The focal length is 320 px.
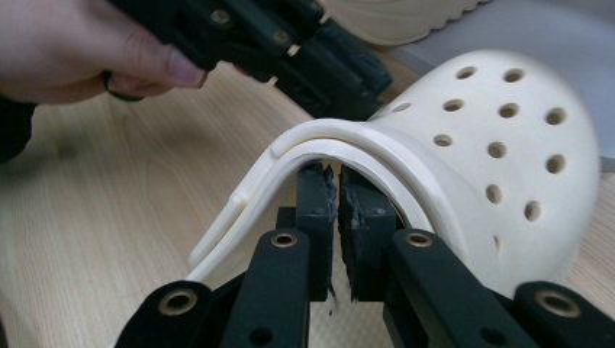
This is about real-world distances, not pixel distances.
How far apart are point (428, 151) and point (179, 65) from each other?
0.101 metres

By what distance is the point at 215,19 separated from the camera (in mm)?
104

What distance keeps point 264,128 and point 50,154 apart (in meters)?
0.179

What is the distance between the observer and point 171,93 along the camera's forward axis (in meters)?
0.262

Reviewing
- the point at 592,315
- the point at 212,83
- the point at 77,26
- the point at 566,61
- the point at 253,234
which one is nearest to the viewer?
the point at 592,315

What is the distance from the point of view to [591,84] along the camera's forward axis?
18.6 cm

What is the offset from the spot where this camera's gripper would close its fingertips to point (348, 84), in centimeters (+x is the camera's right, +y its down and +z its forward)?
(0.7, -4.0, 0.8)

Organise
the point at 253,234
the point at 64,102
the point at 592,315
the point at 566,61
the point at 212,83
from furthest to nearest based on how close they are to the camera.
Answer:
the point at 212,83, the point at 566,61, the point at 64,102, the point at 253,234, the point at 592,315

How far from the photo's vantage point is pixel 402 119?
111mm

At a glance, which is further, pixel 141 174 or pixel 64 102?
pixel 141 174

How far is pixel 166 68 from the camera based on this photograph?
12.9cm

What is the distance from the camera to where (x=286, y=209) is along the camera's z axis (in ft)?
0.309

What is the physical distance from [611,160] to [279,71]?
0.579ft

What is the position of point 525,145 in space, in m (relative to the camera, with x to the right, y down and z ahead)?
(0.068, -0.009, 0.098)

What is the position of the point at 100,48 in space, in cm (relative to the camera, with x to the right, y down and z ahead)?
(-8.6, -5.2, 13.1)

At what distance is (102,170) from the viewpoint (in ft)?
0.765

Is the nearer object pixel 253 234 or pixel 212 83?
pixel 253 234

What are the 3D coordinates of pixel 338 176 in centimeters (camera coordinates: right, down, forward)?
(1.0, 0.1, 10.0)

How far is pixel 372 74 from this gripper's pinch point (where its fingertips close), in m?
0.058

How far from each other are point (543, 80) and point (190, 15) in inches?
5.04

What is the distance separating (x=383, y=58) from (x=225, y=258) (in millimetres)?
196

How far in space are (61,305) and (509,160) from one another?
9.44 inches

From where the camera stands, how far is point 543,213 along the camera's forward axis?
0.093 metres

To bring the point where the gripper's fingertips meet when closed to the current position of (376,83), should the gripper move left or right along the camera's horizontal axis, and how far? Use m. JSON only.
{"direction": "right", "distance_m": 0.022}

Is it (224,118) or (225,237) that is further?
(224,118)

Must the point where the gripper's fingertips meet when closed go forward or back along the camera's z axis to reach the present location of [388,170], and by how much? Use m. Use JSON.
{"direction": "back", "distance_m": 0.028}

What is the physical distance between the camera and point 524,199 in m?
0.093
